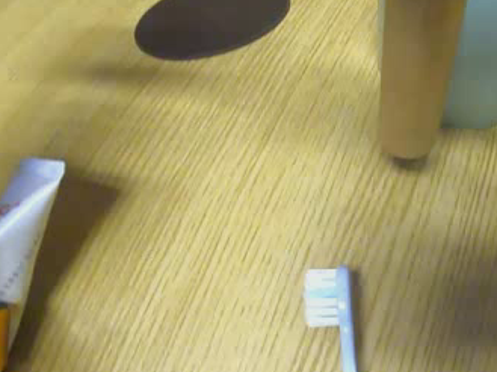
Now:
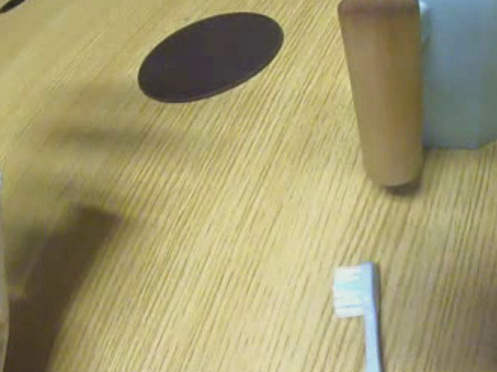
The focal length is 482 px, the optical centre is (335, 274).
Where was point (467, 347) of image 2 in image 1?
[467, 333]
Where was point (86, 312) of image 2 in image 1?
[68, 273]
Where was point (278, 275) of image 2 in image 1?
[278, 243]
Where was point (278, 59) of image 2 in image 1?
[283, 25]
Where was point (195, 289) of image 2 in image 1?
[188, 253]
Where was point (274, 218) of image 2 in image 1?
[275, 184]
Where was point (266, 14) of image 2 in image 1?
out of view
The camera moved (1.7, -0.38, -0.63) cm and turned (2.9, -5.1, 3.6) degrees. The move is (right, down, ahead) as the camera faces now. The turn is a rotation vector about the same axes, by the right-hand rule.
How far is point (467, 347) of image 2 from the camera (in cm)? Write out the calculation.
Same point in image 1: (467, 333)
Lens distortion: too large to triangulate
Estimated depth ≈ 17.2 cm
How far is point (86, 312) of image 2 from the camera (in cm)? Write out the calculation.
Same point in image 1: (68, 273)
Lens distortion: too large to triangulate
Estimated depth ≈ 20.1 cm
